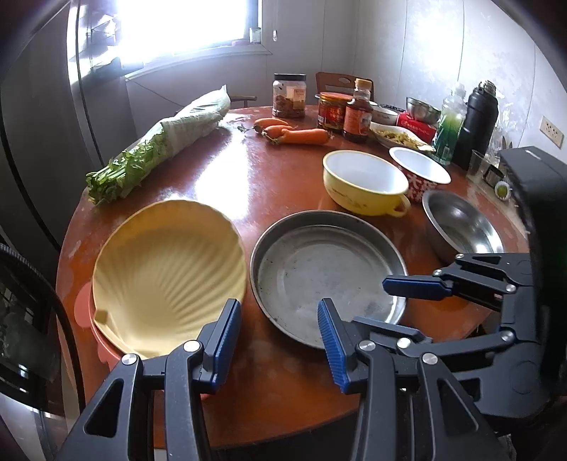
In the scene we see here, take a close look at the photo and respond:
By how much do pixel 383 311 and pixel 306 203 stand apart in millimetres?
160

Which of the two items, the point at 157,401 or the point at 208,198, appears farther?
the point at 208,198

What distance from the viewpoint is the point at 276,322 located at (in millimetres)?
150

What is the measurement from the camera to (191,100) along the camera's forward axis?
102.7 centimetres

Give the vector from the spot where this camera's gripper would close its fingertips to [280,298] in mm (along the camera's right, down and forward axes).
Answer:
(0, 5, 37)

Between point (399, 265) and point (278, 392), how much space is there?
143 millimetres

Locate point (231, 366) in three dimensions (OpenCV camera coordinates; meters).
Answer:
(-0.036, 0.086, 0.139)

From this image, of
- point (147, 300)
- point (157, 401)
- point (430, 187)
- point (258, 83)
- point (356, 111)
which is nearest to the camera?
point (157, 401)

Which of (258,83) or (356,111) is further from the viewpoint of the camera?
(258,83)

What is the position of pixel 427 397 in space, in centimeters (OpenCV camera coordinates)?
(4.8, 4.9, 4.6)

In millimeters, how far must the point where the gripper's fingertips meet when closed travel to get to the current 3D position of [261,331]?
44

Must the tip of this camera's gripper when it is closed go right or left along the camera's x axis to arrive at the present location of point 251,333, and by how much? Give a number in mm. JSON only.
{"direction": "left", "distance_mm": 23}

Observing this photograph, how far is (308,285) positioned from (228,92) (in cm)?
138.7

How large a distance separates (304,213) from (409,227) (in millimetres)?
149

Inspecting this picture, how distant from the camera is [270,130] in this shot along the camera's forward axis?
38.0cm

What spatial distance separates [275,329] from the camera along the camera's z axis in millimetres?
161

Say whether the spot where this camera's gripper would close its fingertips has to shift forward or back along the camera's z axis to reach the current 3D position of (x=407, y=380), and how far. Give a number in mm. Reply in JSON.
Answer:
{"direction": "back", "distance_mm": 68}

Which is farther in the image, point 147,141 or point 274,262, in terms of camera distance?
point 147,141

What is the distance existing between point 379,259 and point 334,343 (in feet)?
0.43

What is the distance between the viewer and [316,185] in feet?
0.97

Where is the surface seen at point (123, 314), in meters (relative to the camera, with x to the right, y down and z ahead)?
(-0.136, 0.057, 0.145)

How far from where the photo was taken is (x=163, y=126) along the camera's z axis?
0.29m

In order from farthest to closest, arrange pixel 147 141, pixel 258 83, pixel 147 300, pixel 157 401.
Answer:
pixel 258 83
pixel 147 141
pixel 147 300
pixel 157 401

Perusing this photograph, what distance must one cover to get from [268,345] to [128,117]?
4.578 feet

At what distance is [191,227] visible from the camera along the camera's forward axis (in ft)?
0.61

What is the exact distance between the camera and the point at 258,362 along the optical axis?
14.2 centimetres

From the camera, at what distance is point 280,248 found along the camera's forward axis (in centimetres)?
19.3
